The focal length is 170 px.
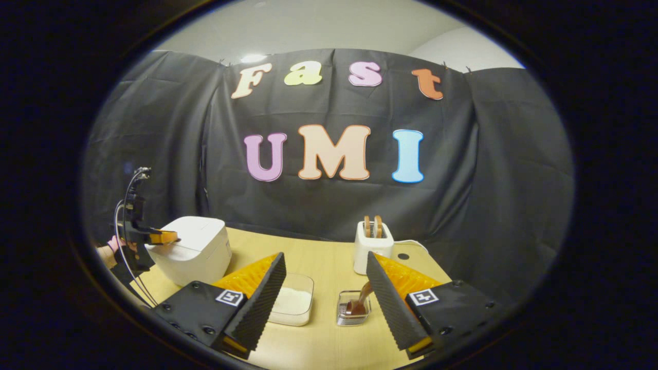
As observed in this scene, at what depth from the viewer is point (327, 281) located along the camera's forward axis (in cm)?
47.1

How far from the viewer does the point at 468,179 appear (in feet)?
1.902

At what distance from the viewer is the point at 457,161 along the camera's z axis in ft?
1.962

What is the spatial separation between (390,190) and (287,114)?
63.4 centimetres

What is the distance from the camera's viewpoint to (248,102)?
0.696 metres

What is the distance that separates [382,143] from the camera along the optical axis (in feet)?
2.204

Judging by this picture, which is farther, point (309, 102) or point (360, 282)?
point (309, 102)

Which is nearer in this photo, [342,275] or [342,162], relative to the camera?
[342,275]

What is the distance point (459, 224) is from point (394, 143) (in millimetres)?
552

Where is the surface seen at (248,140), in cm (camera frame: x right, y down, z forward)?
(-41.3, -28.3, 74.3)

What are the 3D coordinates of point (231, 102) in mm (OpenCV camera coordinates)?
(-536, -544, 672)

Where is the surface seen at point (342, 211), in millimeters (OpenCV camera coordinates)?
(58, 115, 733)

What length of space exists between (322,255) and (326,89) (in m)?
0.865

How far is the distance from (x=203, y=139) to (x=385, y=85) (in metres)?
1.019

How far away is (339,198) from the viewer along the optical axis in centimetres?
72.8

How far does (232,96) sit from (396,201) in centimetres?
104.9

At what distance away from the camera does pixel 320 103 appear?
2.251 feet

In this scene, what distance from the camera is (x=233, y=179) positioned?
0.780 meters

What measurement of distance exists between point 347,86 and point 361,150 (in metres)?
0.374

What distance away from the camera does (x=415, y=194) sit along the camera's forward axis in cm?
65.9
